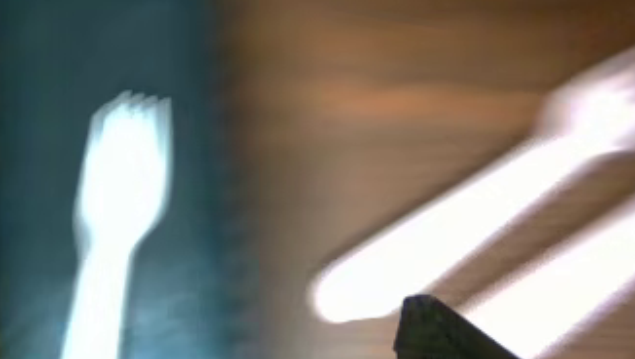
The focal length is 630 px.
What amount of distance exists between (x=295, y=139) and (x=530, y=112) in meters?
0.09

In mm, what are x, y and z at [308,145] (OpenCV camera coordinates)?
(-4, -13, 249)

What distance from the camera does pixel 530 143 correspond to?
0.828ft

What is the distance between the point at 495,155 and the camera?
252 mm

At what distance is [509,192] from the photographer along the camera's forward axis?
253 millimetres

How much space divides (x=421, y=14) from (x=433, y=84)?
1.07 inches

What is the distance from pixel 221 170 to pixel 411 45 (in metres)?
0.09

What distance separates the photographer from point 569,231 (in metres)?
0.26

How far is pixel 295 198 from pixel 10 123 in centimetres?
11.9

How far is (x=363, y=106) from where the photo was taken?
24.9 centimetres

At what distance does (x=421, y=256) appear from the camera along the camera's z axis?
252 millimetres

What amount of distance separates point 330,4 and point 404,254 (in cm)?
9.9

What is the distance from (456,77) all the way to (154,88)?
0.12 metres

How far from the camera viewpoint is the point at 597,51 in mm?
252

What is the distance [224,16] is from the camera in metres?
0.24

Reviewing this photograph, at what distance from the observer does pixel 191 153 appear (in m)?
0.24

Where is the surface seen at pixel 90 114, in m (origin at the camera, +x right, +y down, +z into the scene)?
(-0.091, -0.026, 0.242)

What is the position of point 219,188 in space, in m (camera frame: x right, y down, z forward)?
(-0.039, 0.003, 0.247)
